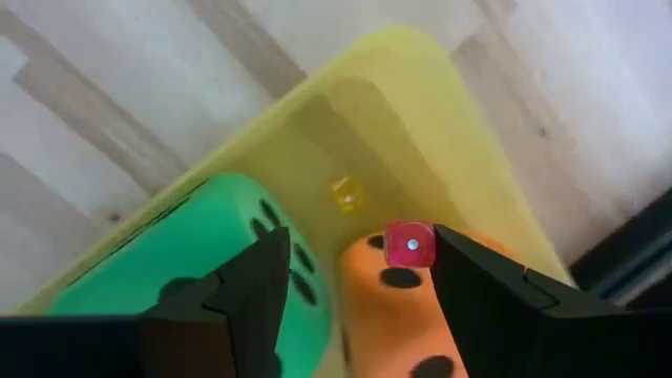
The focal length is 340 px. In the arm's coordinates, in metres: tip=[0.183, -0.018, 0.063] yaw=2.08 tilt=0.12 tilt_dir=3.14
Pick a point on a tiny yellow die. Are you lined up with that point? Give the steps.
Tiny yellow die: at (344, 194)
Where the gripper would land: (346, 185)
Error right in the image: about -0.001 m
Error up in the image: about -0.005 m
Image right, in the arm's axes = (cos(yaw), sin(yaw)) = (cos(2.08), sin(2.08)) = (-0.487, 0.873)
Image up, in the arm's axes = (-sin(yaw), cos(yaw)) = (-0.873, -0.487)
Move = error right * image right + error up * image up = -0.001 * (-0.487, 0.873) + (-0.005) * (-0.873, -0.487) = (0.005, 0.002) m
Target = tip + move = (0.183, -0.018) + (0.005, 0.002) = (0.188, -0.016) m
Distance to move = sqrt(0.005^2 + 0.002^2) = 0.005 m
Lined up (within 0.02 m)? 0.005 < 0.02, so yes
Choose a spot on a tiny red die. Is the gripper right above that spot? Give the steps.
Tiny red die: at (408, 244)
Where the gripper would land: (346, 185)
Error right in the image: about 0.011 m
Error up in the image: about 0.004 m
Image right, in the arm's axes = (cos(yaw), sin(yaw)) = (cos(2.08), sin(2.08)) = (-0.487, 0.873)
Image up, in the arm's axes = (-sin(yaw), cos(yaw)) = (-0.873, -0.487)
Move = error right * image right + error up * image up = 0.011 * (-0.487, 0.873) + 0.004 * (-0.873, -0.487) = (-0.009, 0.008) m
Target = tip + move = (0.183, -0.018) + (-0.009, 0.008) = (0.174, -0.010) m
Distance to move = sqrt((-0.009)^2 + 0.008^2) = 0.012 m
Lined up (within 0.02 m)? 0.012 < 0.02, so yes
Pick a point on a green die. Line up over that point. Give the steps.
Green die: at (180, 252)
Where the gripper would land: (346, 185)
Error right in the image: about -0.060 m
Error up in the image: about -0.003 m
Image right, in the arm's axes = (cos(yaw), sin(yaw)) = (cos(2.08), sin(2.08)) = (-0.487, 0.873)
Image up, in the arm's axes = (-sin(yaw), cos(yaw)) = (-0.873, -0.487)
Move = error right * image right + error up * image up = -0.060 * (-0.487, 0.873) + (-0.003) * (-0.873, -0.487) = (0.032, -0.051) m
Target = tip + move = (0.183, -0.018) + (0.032, -0.051) = (0.215, -0.069) m
Distance to move = sqrt(0.032^2 + (-0.051)^2) = 0.060 m
Already lined up (within 0.02 m)? 0.060 >= 0.02, so no
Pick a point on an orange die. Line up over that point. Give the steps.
Orange die: at (394, 314)
Where the gripper would land: (346, 185)
Error right in the image: about 0.013 m
Error up in the image: about -0.032 m
Image right, in the arm's axes = (cos(yaw), sin(yaw)) = (cos(2.08), sin(2.08)) = (-0.487, 0.873)
Image up, in the arm's axes = (-sin(yaw), cos(yaw)) = (-0.873, -0.487)
Move = error right * image right + error up * image up = 0.013 * (-0.487, 0.873) + (-0.032) * (-0.873, -0.487) = (0.022, 0.027) m
Target = tip + move = (0.183, -0.018) + (0.022, 0.027) = (0.205, 0.009) m
Distance to move = sqrt(0.022^2 + 0.027^2) = 0.035 m
Already lined up (within 0.02 m)? 0.035 >= 0.02, so no
